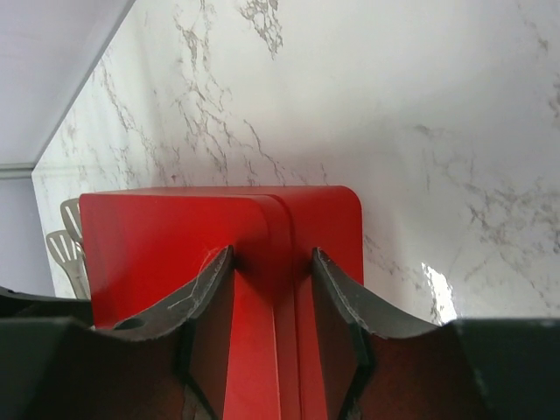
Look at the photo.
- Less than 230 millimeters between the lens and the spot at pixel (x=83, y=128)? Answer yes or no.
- no
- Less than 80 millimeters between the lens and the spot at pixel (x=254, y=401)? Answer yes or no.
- no
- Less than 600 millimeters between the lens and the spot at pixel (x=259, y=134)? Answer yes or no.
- yes
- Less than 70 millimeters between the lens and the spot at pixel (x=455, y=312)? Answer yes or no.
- no
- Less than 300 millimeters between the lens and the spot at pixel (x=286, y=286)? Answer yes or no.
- yes
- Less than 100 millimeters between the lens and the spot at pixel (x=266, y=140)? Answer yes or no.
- no
